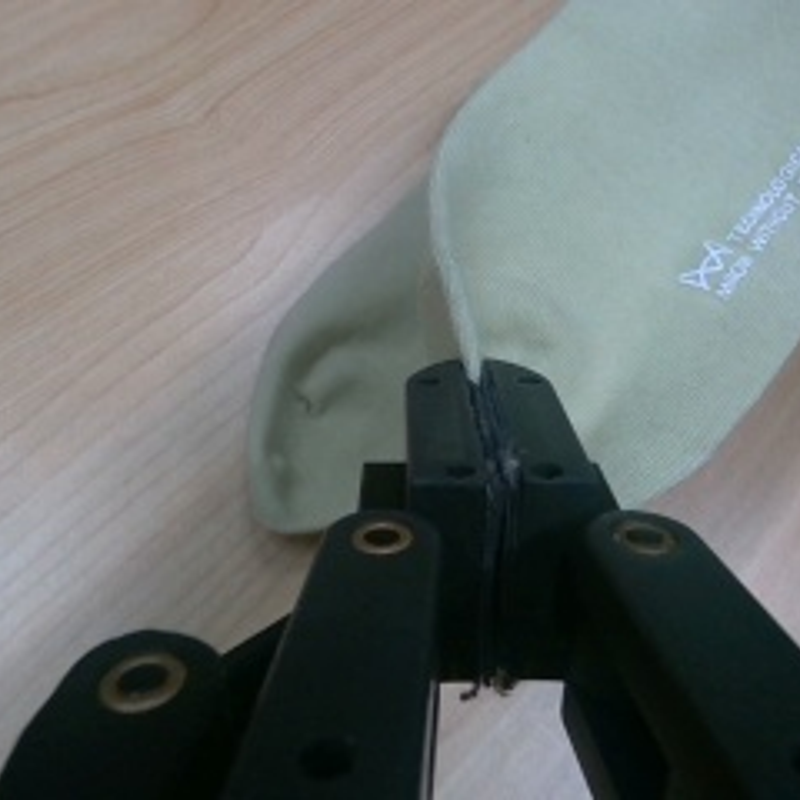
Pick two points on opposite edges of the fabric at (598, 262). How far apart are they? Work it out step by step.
Real span ≈ 6.7 cm
Edges: (448, 135), (756, 395)
Apparent span = √((756 - 448)² + (395 - 135)²) = 403 px
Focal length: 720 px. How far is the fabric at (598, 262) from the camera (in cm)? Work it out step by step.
Depth = focal length · real span / apparent span = 720 · 6.7 / 403 = 12.0 cm
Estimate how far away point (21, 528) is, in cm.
17.8
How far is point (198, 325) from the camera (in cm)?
21.0
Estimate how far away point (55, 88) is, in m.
0.24
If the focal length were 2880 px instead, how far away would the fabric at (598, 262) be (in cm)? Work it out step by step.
Depth = focal length · real span / apparent span = 2880 · 6.7 / 403 = 47.9 cm
